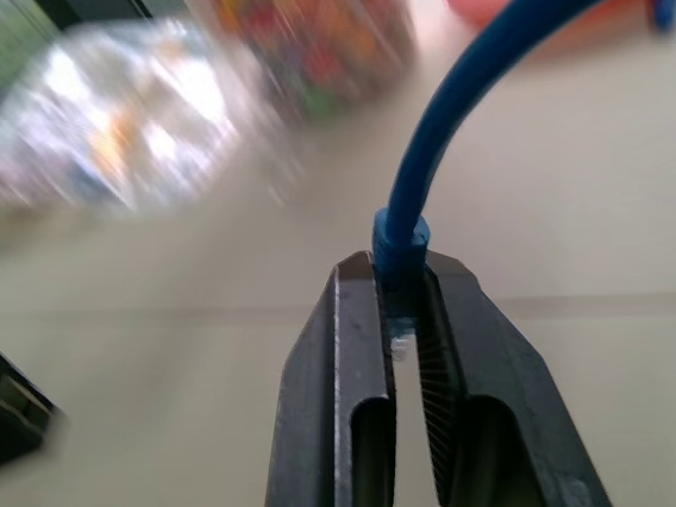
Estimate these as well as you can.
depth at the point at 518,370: 6 cm.
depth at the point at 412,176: 7 cm.
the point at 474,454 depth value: 6 cm.
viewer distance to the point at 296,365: 7 cm.
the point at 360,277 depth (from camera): 8 cm.
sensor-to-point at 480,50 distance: 6 cm.
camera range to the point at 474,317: 7 cm.
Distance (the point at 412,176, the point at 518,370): 3 cm.
